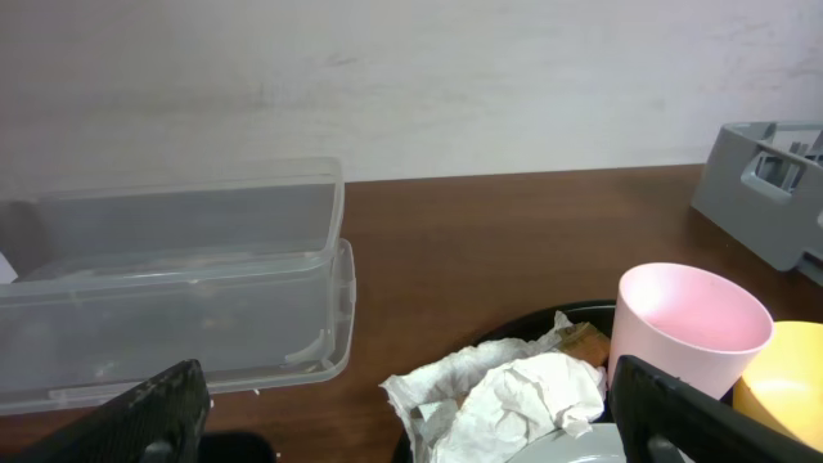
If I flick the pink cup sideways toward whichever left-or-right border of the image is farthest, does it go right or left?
Left.
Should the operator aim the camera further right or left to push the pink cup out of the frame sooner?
Left.
